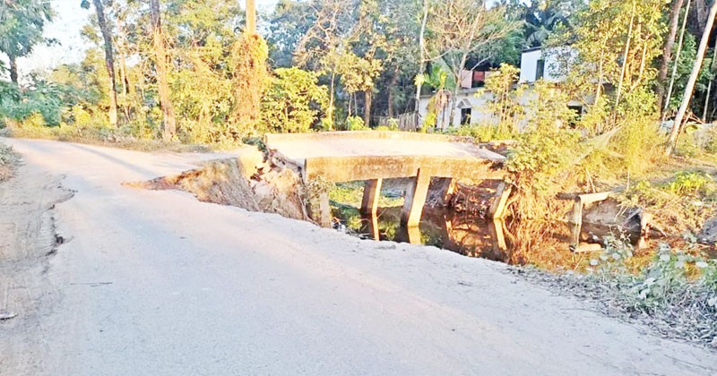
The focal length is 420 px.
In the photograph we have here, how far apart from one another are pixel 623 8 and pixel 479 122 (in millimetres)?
5696

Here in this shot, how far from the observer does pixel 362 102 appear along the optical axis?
24969 millimetres

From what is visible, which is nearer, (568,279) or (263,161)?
(568,279)

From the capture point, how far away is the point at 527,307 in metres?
2.77

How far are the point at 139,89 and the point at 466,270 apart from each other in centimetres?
2127

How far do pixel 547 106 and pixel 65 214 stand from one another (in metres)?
10.3

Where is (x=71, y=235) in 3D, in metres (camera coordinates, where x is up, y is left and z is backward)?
(-0.43, 2.58, -3.78)

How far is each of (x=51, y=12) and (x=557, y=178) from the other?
2219 centimetres

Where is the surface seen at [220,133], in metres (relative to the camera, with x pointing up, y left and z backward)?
(1.52, 3.86, -11.81)

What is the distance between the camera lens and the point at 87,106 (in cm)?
1964

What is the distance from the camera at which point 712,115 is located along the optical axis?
1488cm

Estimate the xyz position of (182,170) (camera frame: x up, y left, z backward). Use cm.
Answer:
(30, 297, -710)

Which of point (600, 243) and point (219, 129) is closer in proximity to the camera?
point (600, 243)

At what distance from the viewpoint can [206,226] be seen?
14.1 ft

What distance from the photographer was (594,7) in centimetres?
1304

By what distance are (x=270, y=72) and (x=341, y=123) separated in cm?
745

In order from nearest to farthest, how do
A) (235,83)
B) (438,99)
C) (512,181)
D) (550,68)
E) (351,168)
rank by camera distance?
1. (351,168)
2. (512,181)
3. (235,83)
4. (550,68)
5. (438,99)

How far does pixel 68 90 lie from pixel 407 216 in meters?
17.5

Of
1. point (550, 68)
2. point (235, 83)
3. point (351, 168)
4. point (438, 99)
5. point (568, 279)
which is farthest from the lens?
point (438, 99)

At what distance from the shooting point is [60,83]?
20.1 metres

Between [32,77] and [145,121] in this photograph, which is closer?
[145,121]

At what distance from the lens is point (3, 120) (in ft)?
48.4

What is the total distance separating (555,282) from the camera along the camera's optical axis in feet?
10.9
